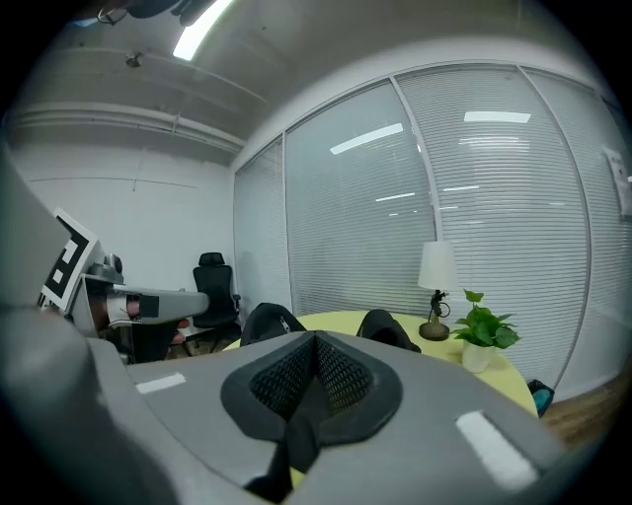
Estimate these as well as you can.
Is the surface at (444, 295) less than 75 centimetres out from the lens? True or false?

true

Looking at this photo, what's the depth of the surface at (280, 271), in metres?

1.369 metres

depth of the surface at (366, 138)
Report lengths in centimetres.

86.2 centimetres

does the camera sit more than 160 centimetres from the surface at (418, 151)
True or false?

false

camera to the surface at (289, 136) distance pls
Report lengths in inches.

51.3 inches

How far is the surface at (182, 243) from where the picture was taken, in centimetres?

158.1 centimetres

